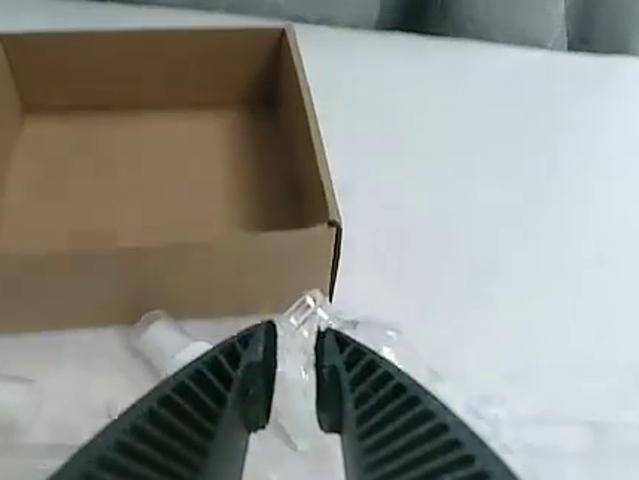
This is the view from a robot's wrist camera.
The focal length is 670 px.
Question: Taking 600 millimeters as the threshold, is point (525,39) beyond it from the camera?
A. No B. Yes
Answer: A. No

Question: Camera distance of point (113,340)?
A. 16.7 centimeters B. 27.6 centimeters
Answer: B. 27.6 centimeters

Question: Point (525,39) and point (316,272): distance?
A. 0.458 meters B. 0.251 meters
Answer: B. 0.251 meters

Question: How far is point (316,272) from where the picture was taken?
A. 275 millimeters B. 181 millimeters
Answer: A. 275 millimeters

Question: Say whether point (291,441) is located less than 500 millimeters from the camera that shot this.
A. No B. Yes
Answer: B. Yes

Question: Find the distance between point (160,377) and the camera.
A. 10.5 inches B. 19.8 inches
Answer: A. 10.5 inches

